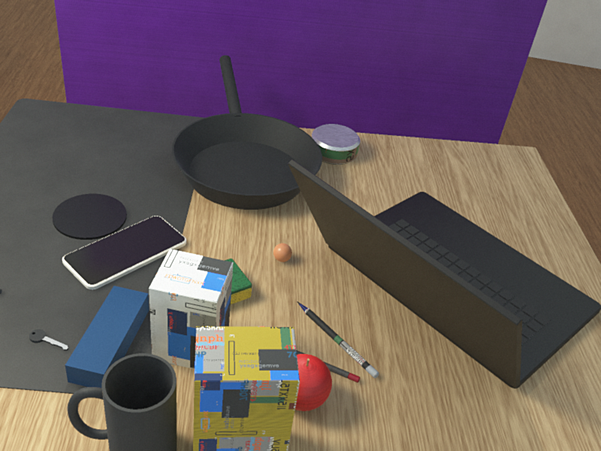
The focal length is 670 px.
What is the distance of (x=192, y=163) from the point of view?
1097 mm

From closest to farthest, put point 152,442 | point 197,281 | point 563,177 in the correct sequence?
1. point 152,442
2. point 197,281
3. point 563,177

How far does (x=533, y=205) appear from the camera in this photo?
112.2 centimetres

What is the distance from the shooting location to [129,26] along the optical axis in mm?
1305

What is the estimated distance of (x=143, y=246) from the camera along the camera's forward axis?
0.921 meters

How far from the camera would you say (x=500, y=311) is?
64.5 cm

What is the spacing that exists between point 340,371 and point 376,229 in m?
0.181

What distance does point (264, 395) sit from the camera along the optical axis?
0.589 metres

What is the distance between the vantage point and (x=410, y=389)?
792 millimetres

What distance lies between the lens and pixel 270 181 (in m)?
1.081

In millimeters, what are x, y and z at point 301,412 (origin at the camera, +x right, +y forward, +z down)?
(1, 750, 209)

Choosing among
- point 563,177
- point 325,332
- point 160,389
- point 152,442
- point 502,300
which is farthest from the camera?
point 563,177

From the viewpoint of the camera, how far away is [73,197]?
0.994 meters

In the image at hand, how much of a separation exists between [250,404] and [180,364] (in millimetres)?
208

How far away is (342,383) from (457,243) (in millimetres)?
325

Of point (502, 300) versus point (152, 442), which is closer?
point (152, 442)

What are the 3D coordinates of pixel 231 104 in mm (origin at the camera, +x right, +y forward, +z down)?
(-121, 1174, -212)

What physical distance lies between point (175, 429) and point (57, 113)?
723 mm

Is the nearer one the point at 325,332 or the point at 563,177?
the point at 325,332

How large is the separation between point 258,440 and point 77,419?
17.9cm

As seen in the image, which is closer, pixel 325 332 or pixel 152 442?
pixel 152 442

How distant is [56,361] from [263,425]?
0.288 meters

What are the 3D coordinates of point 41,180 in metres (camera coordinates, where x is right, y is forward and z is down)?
(-0.396, 1.023, -0.068)
